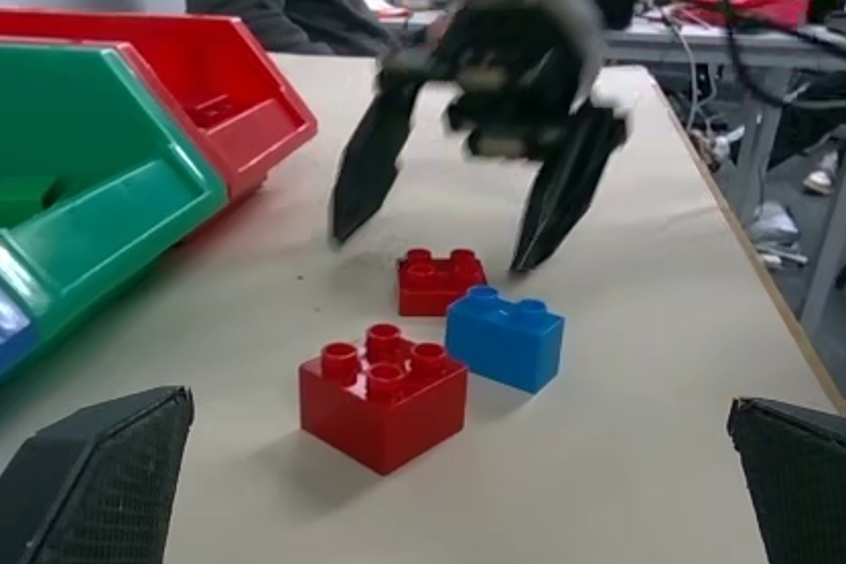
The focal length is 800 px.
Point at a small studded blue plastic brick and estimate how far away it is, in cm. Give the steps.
Pixel: (510, 341)
Edges: (447, 322), (559, 353)
Size in the image = √((559 - 447)² + (353 - 322)²) = 116 px
Real size ≈ 3.6 cm
Distance = focal length × real size / size in the image = 800 × 3.6 / 116 = 24.8 cm
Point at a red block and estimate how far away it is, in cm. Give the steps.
Pixel: (382, 402)
Edges: (320, 357), (451, 434)
Size in the image = √((451 - 320)² + (434 - 357)²) = 152 px
Real size ≈ 4.1 cm
Distance = focal length × real size / size in the image = 800 × 4.1 / 152 = 21.6 cm
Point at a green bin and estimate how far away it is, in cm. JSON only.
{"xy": [27, 185], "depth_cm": 30.6}
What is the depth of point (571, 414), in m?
0.23
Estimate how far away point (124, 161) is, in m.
0.31
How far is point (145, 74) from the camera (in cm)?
30.5
